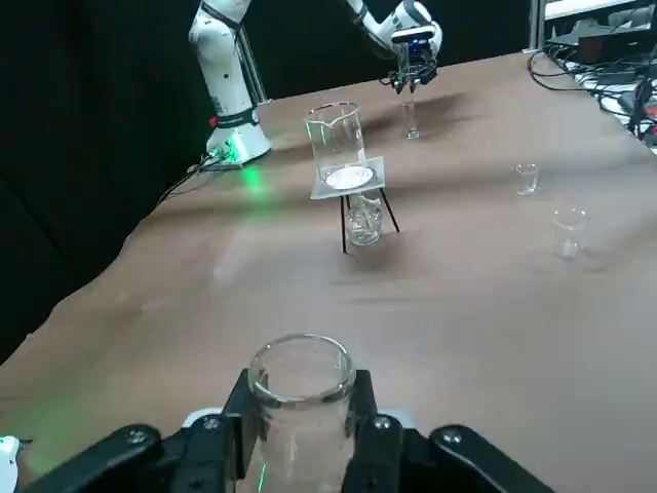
Given the conical flask @ column 303, row 411 and the point at column 124, row 266, the farther one from the lens is the point at column 124, row 266.
Given the point at column 414, row 24 and the point at column 265, row 32, the farther one from the lens is the point at column 265, row 32.
Given the point at column 60, row 282 and the point at column 480, row 145, the farther one from the lens is the point at column 480, row 145.
